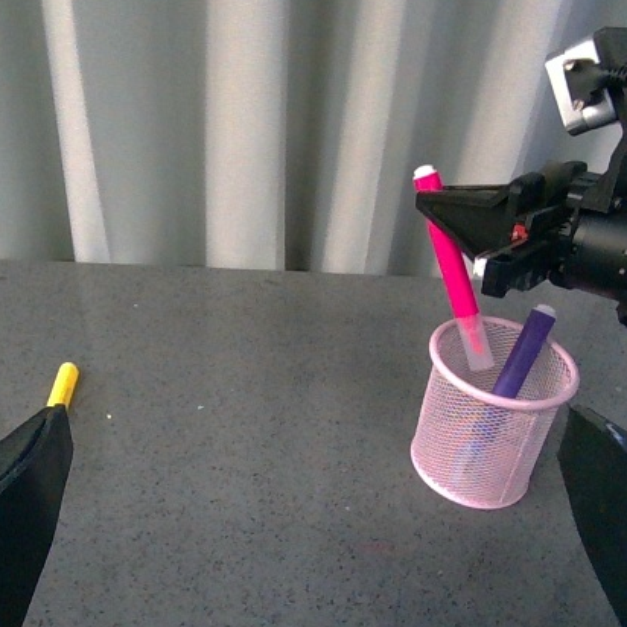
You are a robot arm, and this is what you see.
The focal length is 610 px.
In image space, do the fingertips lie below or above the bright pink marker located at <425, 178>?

In the photo, the fingertips are below the bright pink marker located at <425, 178>.

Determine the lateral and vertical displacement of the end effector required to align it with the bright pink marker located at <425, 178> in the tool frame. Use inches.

To center the bright pink marker located at <425, 178> on the tool axis, the gripper moves 3.4 in to the right and 1.5 in down.

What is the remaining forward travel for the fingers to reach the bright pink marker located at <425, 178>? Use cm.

I'd say 24.8 cm.

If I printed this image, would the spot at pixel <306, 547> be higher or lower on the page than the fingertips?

The spot at pixel <306, 547> is lower in the image.

